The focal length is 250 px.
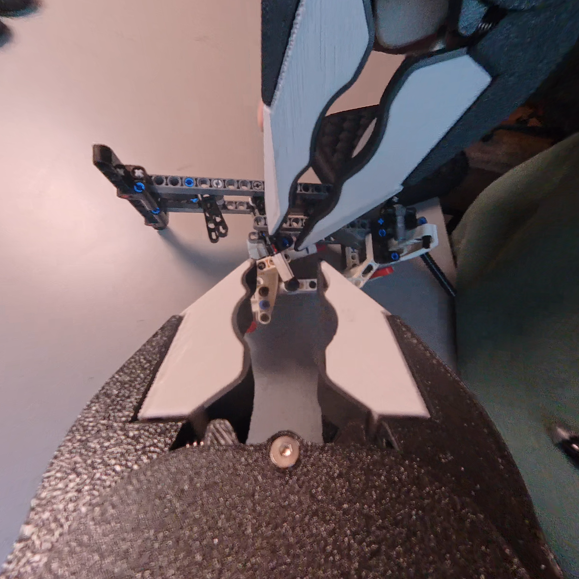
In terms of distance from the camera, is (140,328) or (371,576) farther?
(140,328)

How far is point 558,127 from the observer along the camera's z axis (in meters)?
1.474

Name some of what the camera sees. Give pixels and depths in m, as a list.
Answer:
- long dark grey beam [218,184]: 0.153 m

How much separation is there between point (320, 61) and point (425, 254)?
0.190 metres

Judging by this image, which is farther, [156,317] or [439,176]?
[439,176]

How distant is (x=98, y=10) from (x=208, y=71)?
5.59 inches

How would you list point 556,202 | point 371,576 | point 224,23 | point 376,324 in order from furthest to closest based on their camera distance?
point 224,23, point 556,202, point 376,324, point 371,576

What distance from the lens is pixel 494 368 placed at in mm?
174

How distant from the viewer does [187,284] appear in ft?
0.649

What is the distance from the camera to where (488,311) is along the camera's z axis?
193 millimetres

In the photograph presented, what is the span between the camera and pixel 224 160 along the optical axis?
248mm

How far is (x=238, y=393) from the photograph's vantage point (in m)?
0.070

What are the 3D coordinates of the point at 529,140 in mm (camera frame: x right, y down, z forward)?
(1551, -960, 1635)

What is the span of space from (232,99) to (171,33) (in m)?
0.119

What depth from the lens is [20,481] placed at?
14.0 centimetres

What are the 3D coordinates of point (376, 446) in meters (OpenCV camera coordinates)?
(0.023, 0.042, 0.067)

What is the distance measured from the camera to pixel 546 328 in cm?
14.9

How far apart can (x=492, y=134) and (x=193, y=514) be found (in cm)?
223.5
